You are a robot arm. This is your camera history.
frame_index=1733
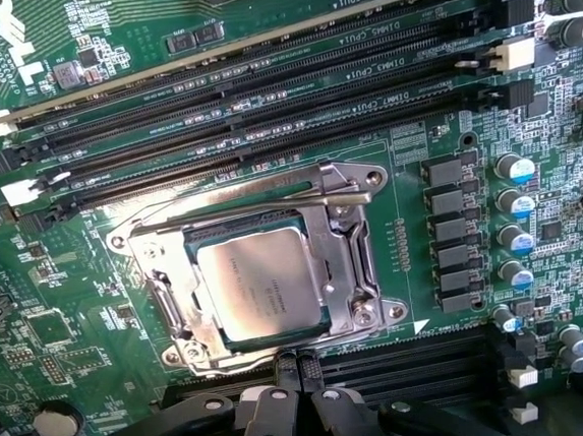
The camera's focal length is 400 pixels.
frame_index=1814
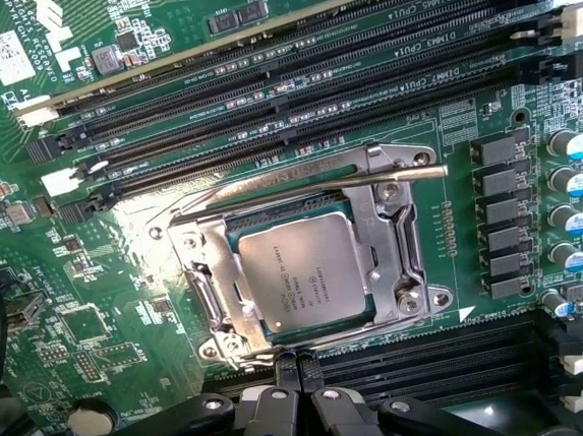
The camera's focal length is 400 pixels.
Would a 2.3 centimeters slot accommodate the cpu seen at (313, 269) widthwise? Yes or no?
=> No
